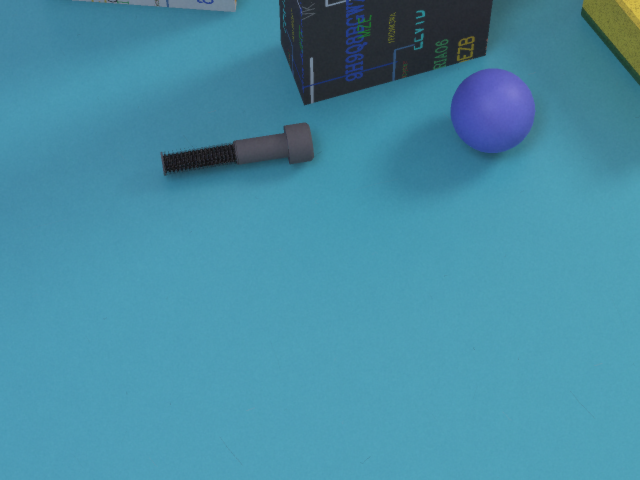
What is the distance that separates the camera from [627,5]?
894mm

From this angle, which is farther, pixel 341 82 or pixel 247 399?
pixel 341 82

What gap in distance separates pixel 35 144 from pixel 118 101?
0.150ft

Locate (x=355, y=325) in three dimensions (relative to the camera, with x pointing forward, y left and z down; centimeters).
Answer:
(86.0, -1.6, 3.9)

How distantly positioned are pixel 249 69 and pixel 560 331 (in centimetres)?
20.3

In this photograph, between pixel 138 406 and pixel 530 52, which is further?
pixel 530 52

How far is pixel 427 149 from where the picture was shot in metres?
0.90

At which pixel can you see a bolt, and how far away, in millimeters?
[248, 150], 887 millimeters

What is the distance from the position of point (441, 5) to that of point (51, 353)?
0.790 ft

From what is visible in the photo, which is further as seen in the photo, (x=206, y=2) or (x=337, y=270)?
(x=206, y=2)

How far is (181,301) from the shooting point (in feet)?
2.84

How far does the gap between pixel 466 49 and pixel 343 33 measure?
76 millimetres

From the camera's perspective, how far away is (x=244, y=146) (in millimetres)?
887

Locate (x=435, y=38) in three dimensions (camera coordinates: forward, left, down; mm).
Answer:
(900, -55, -96)

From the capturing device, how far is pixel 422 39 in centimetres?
89.7

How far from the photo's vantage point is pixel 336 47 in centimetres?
88.0

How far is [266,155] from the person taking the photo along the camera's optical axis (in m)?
0.89

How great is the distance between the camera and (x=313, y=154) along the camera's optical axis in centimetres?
89.0
